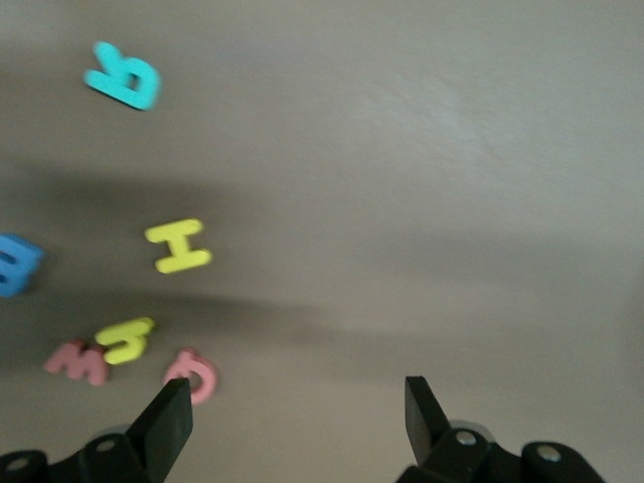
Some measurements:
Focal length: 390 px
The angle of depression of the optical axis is 77 degrees.
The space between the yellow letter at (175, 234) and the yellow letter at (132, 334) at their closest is 3.3 centimetres.
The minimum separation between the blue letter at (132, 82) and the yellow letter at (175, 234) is 6.5 centimetres.
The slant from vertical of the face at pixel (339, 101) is 90 degrees.
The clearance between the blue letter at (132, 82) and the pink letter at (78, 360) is 14.9 centimetres.
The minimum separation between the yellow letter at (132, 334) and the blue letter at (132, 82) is 12.7 centimetres.
